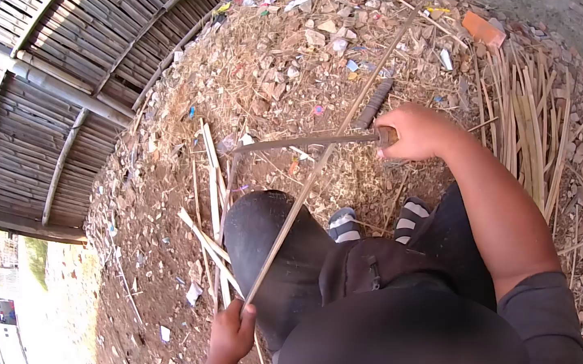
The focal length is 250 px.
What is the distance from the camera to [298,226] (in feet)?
1.43

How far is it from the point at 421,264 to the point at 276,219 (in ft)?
0.82

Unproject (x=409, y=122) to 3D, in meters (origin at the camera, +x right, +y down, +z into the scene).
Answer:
(0.164, -0.087, 0.319)

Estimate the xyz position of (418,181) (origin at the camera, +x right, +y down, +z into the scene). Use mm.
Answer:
(397, -8, 717)

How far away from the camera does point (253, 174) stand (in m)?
0.97

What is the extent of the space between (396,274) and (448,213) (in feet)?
0.56

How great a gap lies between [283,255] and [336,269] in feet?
0.37

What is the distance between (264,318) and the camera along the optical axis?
41.3cm

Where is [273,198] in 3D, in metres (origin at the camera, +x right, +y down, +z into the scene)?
(-0.032, 0.030, 0.453)

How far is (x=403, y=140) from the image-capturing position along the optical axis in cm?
33.1

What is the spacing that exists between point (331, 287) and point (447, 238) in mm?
207

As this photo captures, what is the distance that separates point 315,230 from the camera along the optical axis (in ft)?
1.46

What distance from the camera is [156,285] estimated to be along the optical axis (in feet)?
3.38

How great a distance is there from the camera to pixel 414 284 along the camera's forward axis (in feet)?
0.76

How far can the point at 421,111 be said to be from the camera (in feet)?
1.02

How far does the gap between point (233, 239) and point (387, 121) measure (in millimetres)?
330

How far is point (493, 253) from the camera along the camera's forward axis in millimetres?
236
